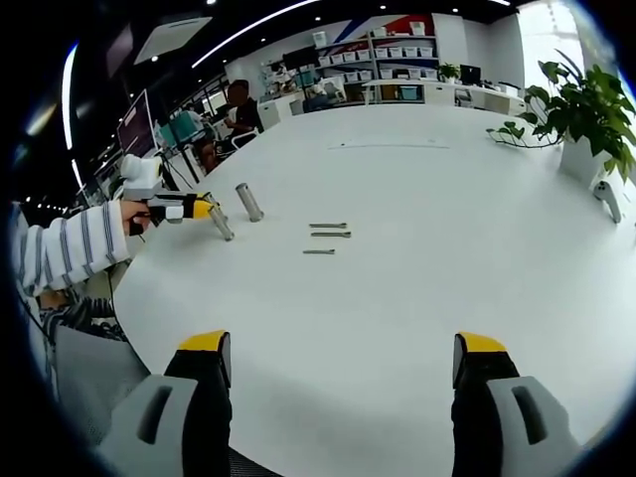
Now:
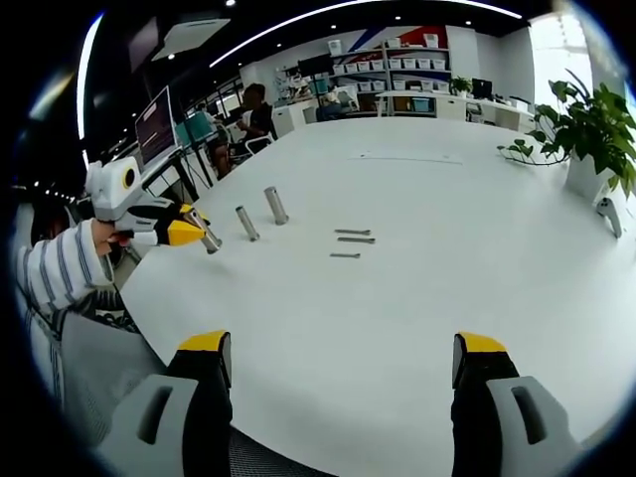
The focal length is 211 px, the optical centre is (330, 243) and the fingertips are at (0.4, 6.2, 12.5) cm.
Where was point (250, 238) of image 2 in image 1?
[225, 237]
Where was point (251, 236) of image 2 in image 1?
[226, 235]
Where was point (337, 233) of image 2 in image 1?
[311, 227]
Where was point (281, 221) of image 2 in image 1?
[256, 218]
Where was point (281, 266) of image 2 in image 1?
[254, 266]
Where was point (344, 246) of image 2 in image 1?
[318, 241]
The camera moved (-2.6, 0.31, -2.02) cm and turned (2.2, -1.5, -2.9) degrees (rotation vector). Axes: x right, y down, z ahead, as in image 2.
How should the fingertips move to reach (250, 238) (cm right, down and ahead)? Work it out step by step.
In image 1: (225, 237)
Lens distortion: too large to triangulate
Estimated depth ≈ 33.0 cm
Right of the camera ≈ -13.2 cm
Down from the camera ≈ -0.9 cm
From the fingertips = (right, down, depth) - fingertips = (-13.2, -0.9, 33.0) - (0.4, 6.2, 12.5) = (-13.6, -7.1, 20.5) cm
If I closed now, would that point be between the fingertips? no
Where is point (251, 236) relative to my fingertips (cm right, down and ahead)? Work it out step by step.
In image 1: (226, 235)
Lens distortion: too large to triangulate
Estimated depth ≈ 32.8 cm
Right of the camera ≈ -12.9 cm
Down from the camera ≈ -1.2 cm
From the fingertips = (right, down, depth) - fingertips = (-12.9, -1.2, 32.8) - (0.4, 6.2, 12.5) = (-13.3, -7.4, 20.3) cm
If I closed now, would that point be between the fingertips? no
